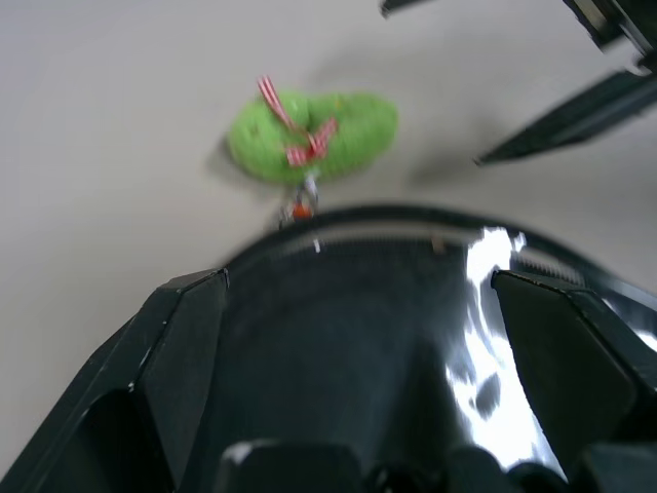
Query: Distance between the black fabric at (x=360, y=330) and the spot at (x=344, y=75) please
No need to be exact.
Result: I get 17 centimeters.
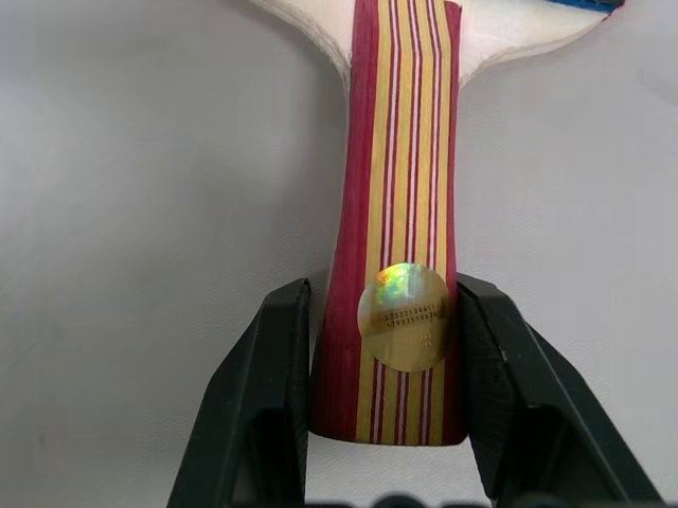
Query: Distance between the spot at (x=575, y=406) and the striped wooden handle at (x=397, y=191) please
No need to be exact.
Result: I get 5 centimeters.
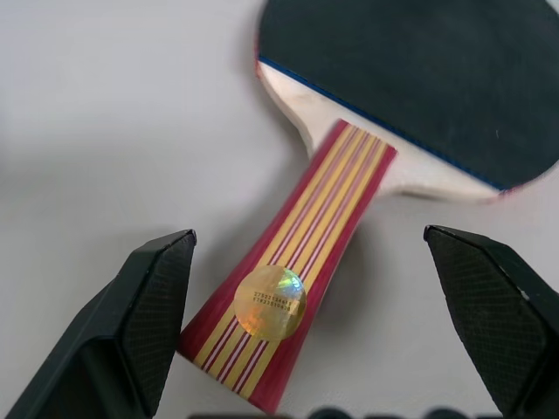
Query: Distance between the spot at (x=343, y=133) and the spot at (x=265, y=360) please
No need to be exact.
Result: I get 9 centimeters.
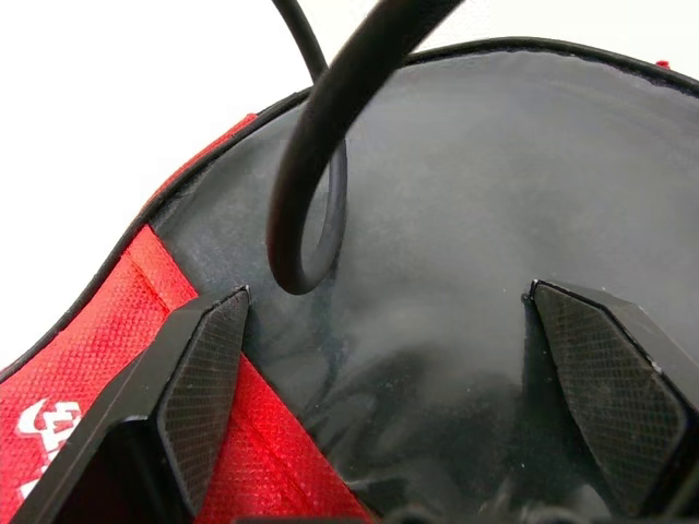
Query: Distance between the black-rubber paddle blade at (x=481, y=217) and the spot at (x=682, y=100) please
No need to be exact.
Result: I get 8 centimeters.
